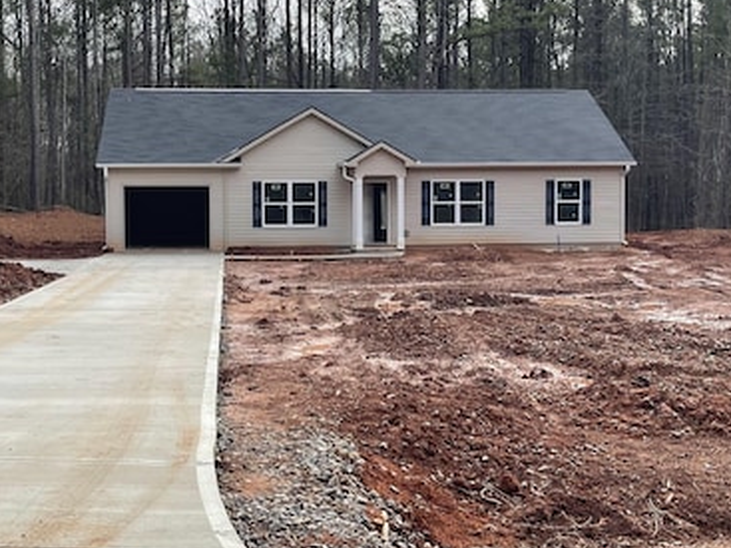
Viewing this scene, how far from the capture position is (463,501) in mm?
5677

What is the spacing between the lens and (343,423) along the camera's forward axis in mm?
6876

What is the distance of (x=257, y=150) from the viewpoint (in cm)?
2337

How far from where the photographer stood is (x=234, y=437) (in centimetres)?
625

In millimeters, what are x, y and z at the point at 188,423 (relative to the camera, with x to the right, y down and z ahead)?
(-1264, 1059, 6256)

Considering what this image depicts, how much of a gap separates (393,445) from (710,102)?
34.3m

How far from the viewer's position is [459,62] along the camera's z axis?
41746 millimetres

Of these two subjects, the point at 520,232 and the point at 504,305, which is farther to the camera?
the point at 520,232

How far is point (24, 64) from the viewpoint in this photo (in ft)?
121

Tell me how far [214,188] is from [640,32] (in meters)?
24.9

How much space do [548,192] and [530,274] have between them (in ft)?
21.7

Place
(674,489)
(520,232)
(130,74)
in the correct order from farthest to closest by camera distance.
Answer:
(130,74)
(520,232)
(674,489)

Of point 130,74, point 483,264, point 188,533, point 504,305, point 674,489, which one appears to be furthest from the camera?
point 130,74

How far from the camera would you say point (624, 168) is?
2478 centimetres

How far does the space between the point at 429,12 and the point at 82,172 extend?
17.6 m

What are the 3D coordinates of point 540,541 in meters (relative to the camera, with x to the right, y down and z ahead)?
(1.00, 1.52, 5.15)

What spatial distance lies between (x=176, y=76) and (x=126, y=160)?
18548mm

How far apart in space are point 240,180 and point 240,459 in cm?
1832

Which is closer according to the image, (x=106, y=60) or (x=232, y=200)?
(x=232, y=200)

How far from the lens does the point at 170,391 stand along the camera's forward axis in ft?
23.6

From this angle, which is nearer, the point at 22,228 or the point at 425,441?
the point at 425,441

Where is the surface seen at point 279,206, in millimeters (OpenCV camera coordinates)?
(-2332, -1848, 23659)

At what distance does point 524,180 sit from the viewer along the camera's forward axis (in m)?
24.6
